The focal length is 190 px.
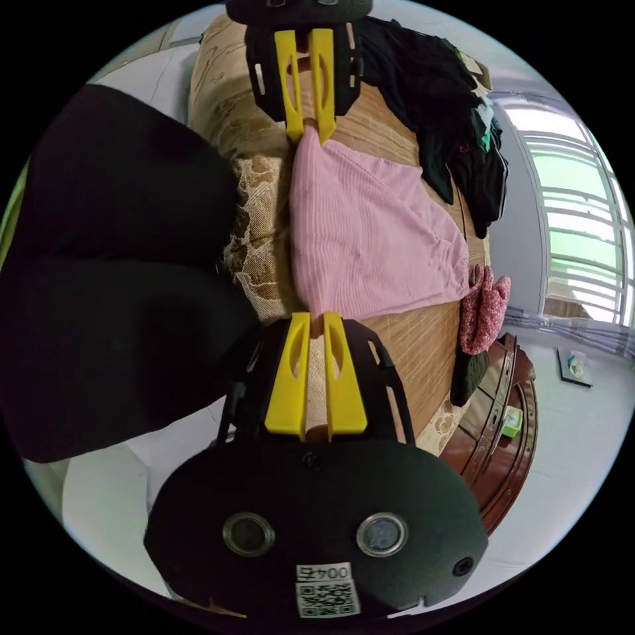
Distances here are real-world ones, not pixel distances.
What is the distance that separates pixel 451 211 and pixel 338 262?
29.87 inches

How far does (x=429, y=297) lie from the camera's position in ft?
1.52

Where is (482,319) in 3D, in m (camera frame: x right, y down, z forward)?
(0.812, -0.011, 0.683)

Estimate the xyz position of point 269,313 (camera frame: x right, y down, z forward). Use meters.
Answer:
(-0.069, -0.013, 0.269)

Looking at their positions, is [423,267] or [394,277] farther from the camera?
[423,267]

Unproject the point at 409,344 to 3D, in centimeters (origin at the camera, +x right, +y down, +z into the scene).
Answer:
(26.4, 6.4, 48.3)

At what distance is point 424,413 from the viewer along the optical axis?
710 mm

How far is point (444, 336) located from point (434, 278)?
0.33 m

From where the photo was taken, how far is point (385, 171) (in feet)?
0.98

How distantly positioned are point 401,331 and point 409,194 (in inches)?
13.66

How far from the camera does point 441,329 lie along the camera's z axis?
635 millimetres

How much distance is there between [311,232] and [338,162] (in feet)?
0.46

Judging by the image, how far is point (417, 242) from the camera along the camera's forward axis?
0.40 metres

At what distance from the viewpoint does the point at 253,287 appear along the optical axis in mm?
269

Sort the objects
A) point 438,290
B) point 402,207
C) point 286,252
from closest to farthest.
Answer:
point 286,252
point 402,207
point 438,290

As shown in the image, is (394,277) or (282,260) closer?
(282,260)

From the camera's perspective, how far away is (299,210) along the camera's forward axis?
210 mm

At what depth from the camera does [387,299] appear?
1.128 ft

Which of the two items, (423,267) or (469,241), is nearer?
(423,267)

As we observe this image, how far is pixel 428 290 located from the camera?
0.44m

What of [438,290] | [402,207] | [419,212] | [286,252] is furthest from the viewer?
[438,290]

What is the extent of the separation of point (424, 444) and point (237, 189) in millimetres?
1195

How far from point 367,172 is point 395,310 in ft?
0.91
